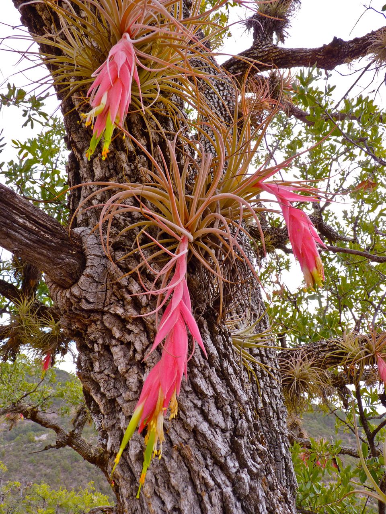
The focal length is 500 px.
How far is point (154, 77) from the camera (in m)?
0.779
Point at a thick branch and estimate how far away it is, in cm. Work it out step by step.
Pixel: (321, 352)
Edge pixels: (279, 359), (381, 335)
Size in pixels = √((381 - 279)² + (359 - 335)²) = 105 px
Real size ≈ 30.2 cm
Depth = focal length × real size / size in pixels = 500 × 30.2 / 105 = 143.8 cm
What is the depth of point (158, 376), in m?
0.545
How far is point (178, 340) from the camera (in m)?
0.559
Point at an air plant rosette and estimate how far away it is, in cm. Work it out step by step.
Pixel: (177, 244)
Edge pixels: (138, 493), (215, 133)
Size in pixels = √((215 - 138)² + (493 - 133)²) = 368 px
Real size ≈ 50.5 cm
Depth = focal length × real size / size in pixels = 500 × 50.5 / 368 = 68.6 cm
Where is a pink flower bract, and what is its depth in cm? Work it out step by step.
Pixel: (166, 366)
Edge pixels: (137, 496), (187, 239)
Size in pixels = √((187 - 137)² + (496 - 239)²) = 262 px
Real size ≈ 29.1 cm
Depth = focal length × real size / size in pixels = 500 × 29.1 / 262 = 55.5 cm
